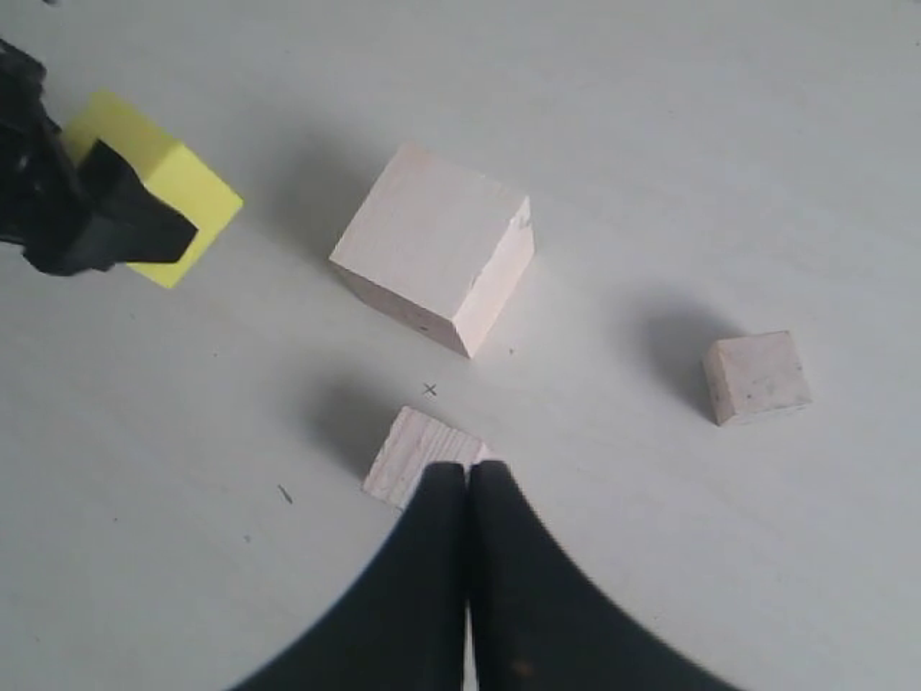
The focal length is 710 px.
Direction check: does moving the tiny pale wooden cube at (756, 377) to the medium cube at (420, 439) mean going left or right in the image?
left

do the fingertips overshoot the medium cube at (420, 439) when the gripper goes 18 cm forward?
Nope

Does a forward move of 30 cm take the gripper's fingertips past the tiny pale wooden cube at (756, 377)?
Yep

